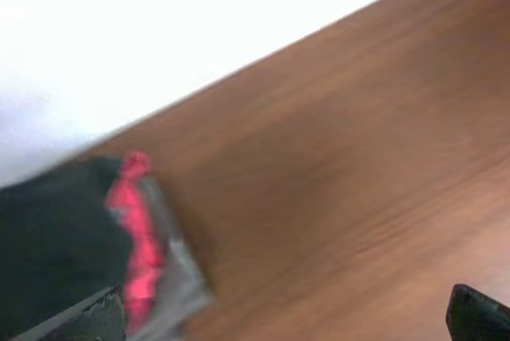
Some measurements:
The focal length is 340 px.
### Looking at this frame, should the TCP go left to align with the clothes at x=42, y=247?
Yes

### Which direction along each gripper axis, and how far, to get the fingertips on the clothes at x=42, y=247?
11.6 inches to the left, then 6.6 inches down, then 9.9 inches forward

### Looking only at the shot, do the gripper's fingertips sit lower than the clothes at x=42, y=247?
Yes

